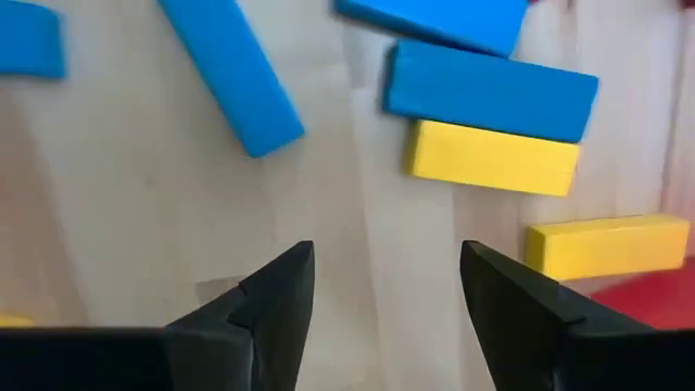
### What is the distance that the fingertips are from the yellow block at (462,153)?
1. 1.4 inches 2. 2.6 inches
2

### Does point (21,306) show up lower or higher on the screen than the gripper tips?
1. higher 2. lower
2

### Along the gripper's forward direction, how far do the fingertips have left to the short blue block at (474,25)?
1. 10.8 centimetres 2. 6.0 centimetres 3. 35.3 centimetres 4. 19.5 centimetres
2

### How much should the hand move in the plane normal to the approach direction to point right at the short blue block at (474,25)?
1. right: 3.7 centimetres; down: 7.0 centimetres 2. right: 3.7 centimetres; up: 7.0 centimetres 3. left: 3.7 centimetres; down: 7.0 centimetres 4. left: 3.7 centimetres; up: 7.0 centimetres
2

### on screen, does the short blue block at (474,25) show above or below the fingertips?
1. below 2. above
2

